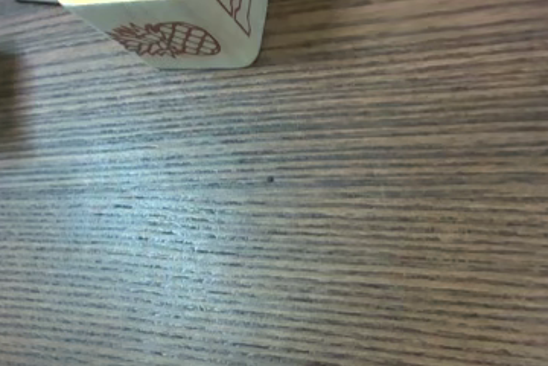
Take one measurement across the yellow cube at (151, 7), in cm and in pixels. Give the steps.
Real size ~ 4.1 cm
Opposite edges: (64, 7), (267, 7)
Size in the image = 267 - 64 = 203 px
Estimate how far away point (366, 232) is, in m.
0.099
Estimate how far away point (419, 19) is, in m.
0.100
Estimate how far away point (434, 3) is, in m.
0.099
